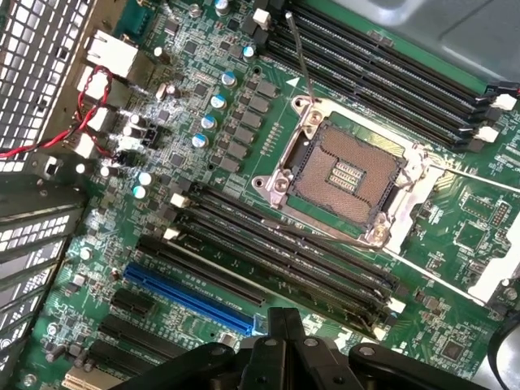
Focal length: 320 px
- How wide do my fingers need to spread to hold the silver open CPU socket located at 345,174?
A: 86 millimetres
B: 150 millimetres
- A: 86 millimetres
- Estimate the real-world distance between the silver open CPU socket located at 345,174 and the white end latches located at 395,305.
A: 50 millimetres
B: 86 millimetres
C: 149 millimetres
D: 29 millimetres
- B: 86 millimetres
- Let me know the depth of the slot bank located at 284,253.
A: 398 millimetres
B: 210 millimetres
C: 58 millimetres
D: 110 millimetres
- B: 210 millimetres
